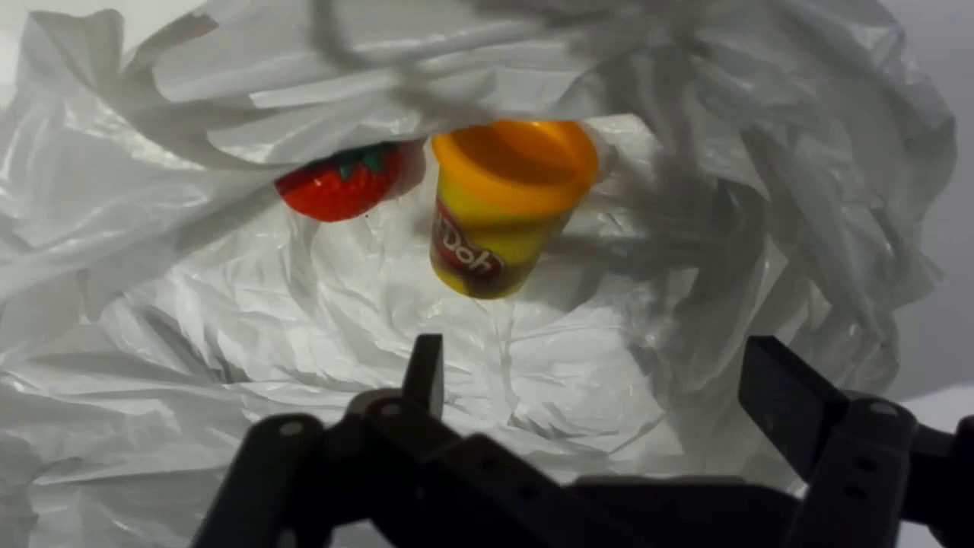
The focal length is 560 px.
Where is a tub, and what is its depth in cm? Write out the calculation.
Location: (505, 221)
Endpoints: (436, 209), (573, 211)
Size in the image = √((573 - 436)² + (211 - 209)²) = 137 px
Actual size ≈ 4.3 cm
Depth = focal length · actual size / size in the image = 560 · 4.3 / 137 = 17.6 cm
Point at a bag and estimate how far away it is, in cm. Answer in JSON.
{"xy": [137, 197], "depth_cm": 12.3}
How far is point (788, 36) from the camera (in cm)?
11.2
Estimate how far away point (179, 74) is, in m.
0.125
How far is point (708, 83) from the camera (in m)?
0.121
